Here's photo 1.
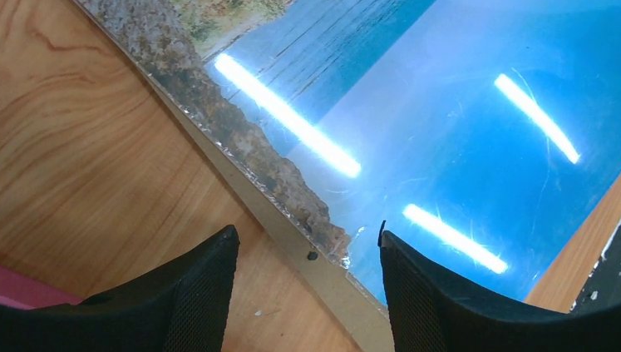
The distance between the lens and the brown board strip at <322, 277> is 181 millimeters.
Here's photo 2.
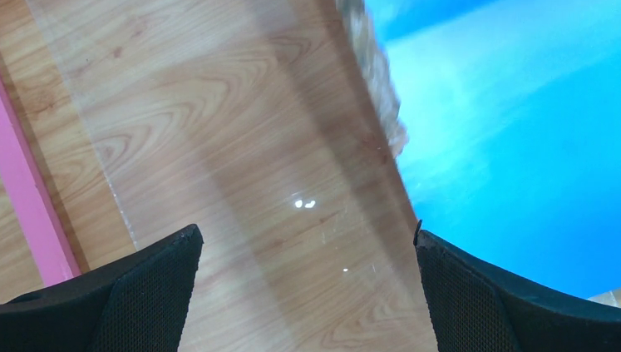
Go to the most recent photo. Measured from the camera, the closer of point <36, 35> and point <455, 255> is point <455, 255>.
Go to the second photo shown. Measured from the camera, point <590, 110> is 221 millimeters away.
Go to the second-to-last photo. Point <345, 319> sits 190 millimeters from the camera.
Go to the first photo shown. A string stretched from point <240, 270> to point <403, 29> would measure 141 millimeters.
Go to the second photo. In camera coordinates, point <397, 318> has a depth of 265 millimeters.
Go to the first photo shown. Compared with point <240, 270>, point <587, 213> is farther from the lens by 94 millimeters.
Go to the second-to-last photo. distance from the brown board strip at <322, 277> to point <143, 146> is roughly 104 millimeters
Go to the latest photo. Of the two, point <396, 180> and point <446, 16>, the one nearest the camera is point <446, 16>.
